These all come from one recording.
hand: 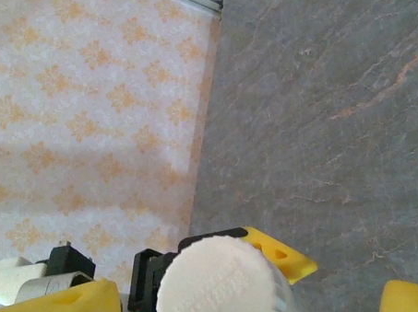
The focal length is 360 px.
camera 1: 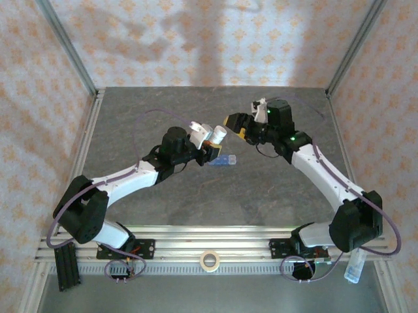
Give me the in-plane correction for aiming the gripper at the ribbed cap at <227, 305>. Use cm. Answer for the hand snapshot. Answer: Left by 0.7 centimeters, down by 1.6 centimeters
